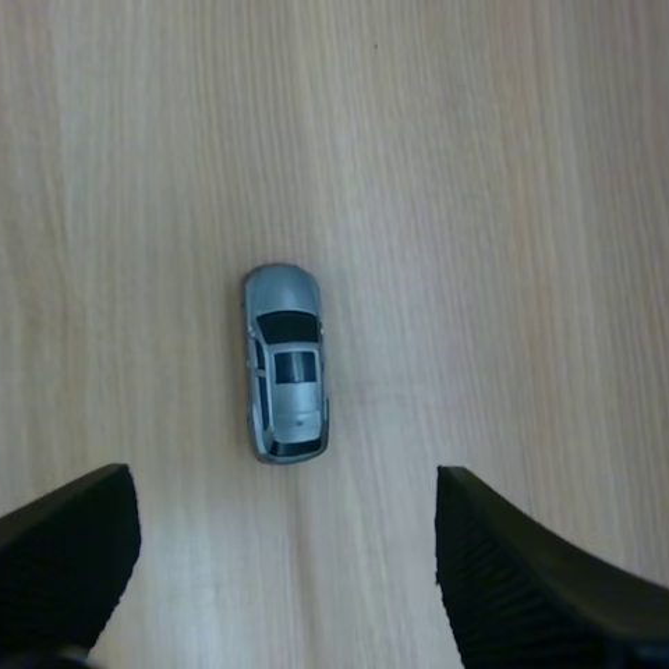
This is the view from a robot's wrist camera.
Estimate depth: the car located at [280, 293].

approximately 0.185m

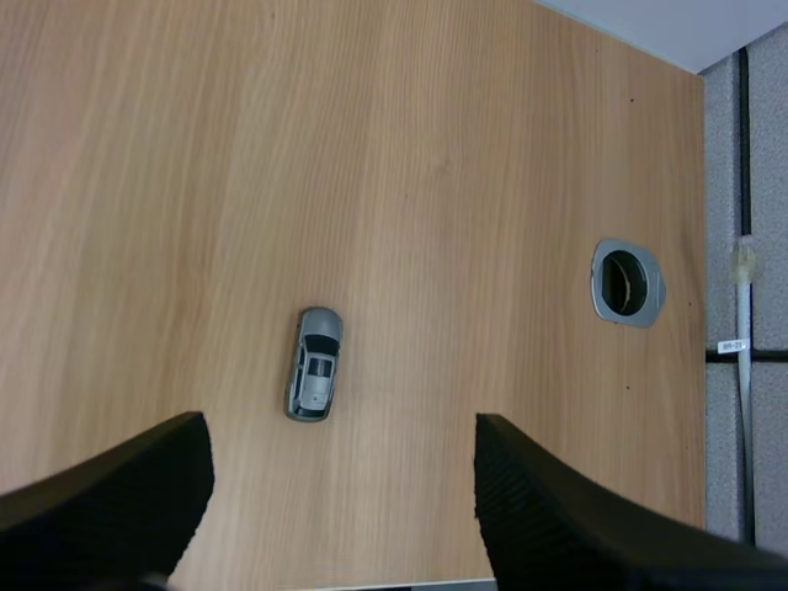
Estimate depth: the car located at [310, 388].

approximately 0.274m

